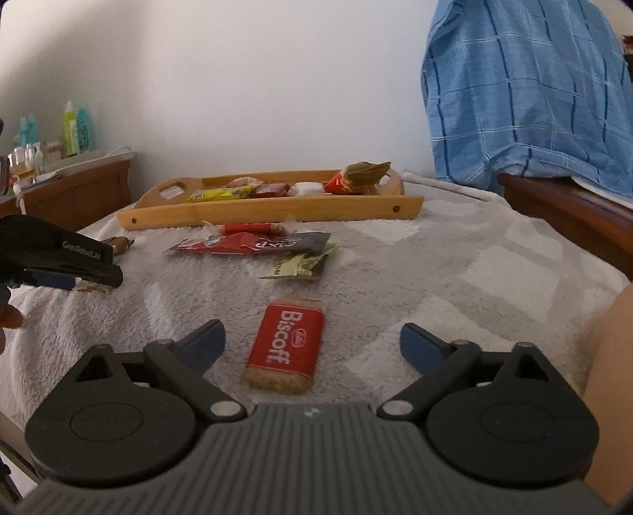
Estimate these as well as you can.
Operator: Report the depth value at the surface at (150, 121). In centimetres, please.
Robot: 69.5 centimetres
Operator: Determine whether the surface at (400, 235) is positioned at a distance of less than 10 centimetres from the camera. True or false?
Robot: false
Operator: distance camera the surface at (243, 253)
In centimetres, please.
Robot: 25.5 centimetres
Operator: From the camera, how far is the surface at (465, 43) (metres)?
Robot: 0.471 metres
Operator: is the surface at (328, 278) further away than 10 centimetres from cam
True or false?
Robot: true
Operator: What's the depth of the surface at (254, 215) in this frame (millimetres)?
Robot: 321 millimetres
